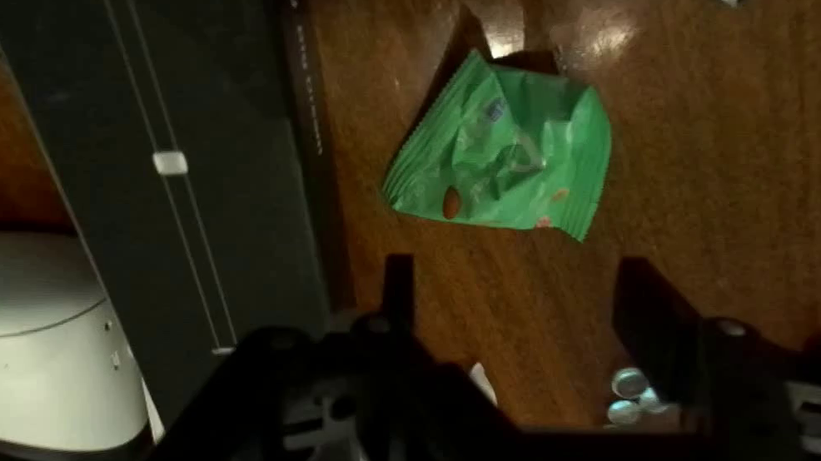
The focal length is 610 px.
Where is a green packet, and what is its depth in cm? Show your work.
Pixel: (501, 160)
Endpoints: (418, 125), (603, 181)
Size in pixels = √((603 − 418)² + (181 − 125)²) = 193 px
Physical size ≈ 8.0 cm
Distance from the camera = focal length × physical size ÷ size in pixels = 610 × 8.0 ÷ 193 = 25.3 cm
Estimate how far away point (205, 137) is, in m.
0.199
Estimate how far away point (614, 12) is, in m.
0.235
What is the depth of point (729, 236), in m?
0.291
